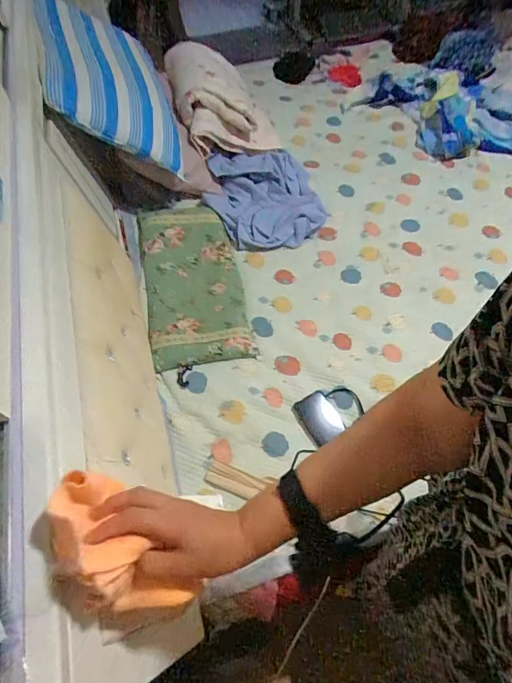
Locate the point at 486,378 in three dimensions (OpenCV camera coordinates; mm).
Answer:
(162, 26, 273)

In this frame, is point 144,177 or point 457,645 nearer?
point 457,645

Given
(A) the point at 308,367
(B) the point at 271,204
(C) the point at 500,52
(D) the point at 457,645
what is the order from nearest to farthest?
(D) the point at 457,645 < (A) the point at 308,367 < (B) the point at 271,204 < (C) the point at 500,52

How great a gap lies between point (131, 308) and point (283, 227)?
0.54 metres

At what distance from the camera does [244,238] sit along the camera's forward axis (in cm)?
114.9

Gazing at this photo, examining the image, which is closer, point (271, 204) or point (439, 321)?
point (439, 321)

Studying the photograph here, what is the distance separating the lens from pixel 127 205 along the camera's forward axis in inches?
44.44

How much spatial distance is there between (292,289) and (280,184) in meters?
0.37

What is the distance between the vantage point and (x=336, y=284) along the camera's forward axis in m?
1.11

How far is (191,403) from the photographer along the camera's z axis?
2.909ft

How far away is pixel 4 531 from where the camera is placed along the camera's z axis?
37.7 centimetres

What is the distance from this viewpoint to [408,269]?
112.8 centimetres

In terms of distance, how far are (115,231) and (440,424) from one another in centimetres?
92.3

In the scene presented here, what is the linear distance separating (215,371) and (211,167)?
673 millimetres

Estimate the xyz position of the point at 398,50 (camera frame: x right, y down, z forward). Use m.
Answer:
(0.783, -1.597, 2.100)

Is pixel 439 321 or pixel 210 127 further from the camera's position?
pixel 210 127

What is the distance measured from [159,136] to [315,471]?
0.95 metres

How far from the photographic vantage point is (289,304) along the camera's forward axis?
1.07 m

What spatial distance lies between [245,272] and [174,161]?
0.35 meters

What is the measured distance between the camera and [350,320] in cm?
102.8

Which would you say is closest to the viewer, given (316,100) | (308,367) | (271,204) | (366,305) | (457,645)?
(457,645)

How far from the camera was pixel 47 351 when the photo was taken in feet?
1.73

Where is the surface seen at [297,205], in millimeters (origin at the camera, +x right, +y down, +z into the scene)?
(129, -418, 1178)
